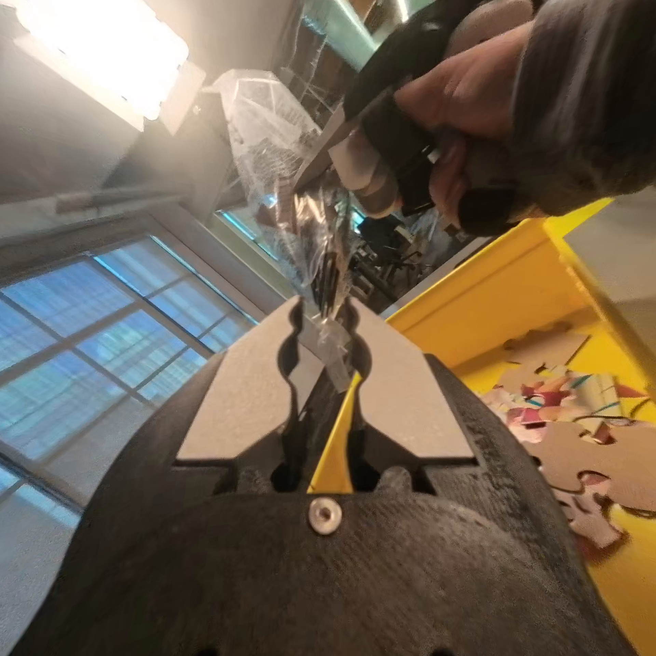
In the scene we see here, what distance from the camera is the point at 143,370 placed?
8.297 ft

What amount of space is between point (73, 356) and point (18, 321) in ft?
1.543

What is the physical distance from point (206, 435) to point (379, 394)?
0.047 metres

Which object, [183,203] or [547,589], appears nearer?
[547,589]

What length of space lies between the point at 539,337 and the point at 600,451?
0.432 feet

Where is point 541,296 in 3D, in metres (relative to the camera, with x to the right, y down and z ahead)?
(0.207, -0.030, 0.268)

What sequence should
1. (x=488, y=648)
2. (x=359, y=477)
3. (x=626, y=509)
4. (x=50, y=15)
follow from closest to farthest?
(x=488, y=648) < (x=626, y=509) < (x=359, y=477) < (x=50, y=15)

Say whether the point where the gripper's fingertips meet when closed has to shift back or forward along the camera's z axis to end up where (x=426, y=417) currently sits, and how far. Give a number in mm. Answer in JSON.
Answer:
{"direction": "back", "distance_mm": 79}

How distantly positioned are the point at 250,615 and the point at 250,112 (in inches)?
9.22

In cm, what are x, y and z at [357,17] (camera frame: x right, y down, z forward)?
(39.6, -420.7, 373.4)

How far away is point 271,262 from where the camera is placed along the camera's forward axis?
4079mm

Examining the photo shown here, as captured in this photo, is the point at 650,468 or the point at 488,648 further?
the point at 650,468

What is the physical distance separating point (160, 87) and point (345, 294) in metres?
0.939

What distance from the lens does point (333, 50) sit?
12.998 feet

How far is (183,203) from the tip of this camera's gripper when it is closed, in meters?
3.924

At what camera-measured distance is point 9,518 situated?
164.1cm

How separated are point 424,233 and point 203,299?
3855mm

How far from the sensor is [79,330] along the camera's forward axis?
2.404 m

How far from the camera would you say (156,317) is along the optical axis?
2882 millimetres

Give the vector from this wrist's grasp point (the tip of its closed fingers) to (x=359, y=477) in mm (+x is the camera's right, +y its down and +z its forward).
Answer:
(26, 142, 83)

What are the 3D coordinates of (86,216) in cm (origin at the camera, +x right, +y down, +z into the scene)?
(-200.8, -93.1, 228.9)

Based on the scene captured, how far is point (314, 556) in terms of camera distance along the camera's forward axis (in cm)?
4.5

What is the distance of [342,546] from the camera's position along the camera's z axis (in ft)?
0.152

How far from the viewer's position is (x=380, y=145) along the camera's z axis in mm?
161

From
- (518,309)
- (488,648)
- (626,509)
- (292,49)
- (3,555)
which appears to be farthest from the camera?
(292,49)

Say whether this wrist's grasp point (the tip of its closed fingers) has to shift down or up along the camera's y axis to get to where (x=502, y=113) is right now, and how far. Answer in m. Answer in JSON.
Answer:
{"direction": "up", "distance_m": 0.079}

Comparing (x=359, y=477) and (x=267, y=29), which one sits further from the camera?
(x=267, y=29)
